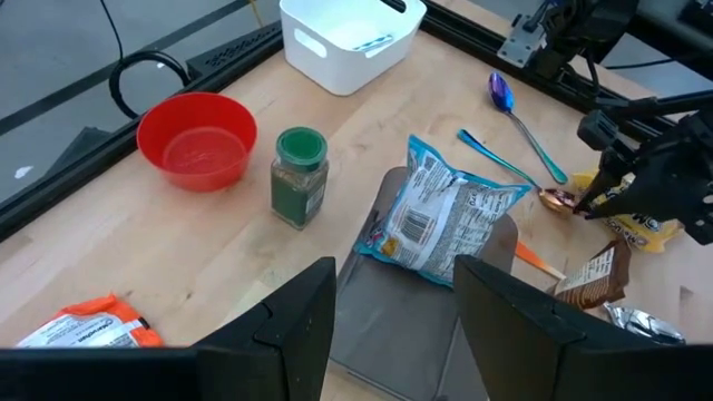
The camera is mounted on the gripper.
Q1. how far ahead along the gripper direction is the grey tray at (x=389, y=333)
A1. Approximately 18.4 centimetres.

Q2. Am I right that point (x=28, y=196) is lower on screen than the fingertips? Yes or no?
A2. No.

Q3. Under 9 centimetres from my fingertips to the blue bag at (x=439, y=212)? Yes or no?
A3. No.

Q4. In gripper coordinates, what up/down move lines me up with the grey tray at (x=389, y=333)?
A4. 17.7 centimetres down.

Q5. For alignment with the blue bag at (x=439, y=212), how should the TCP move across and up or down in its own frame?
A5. 5.9 centimetres right, then 5.9 centimetres down.

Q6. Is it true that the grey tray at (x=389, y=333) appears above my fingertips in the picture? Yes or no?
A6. No.

